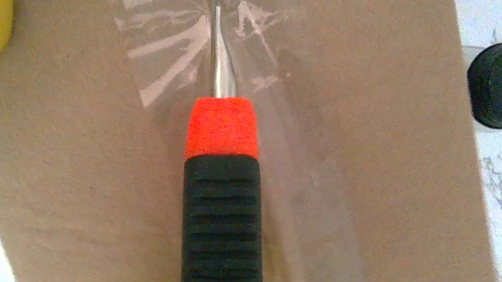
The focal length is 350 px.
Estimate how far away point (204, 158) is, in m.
0.062
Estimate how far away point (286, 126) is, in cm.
9.5
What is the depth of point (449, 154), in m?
0.098
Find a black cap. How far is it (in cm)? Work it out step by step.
Position in the image: (485, 70)
Opposite edges: (484, 50), (484, 125)
Span in pixels = 125 - 50 = 75 px
Physical span ≈ 3.7 cm
Distance from the camera = focal length * physical span / span in pixels = 350 * 3.7 / 75 = 17.3 cm
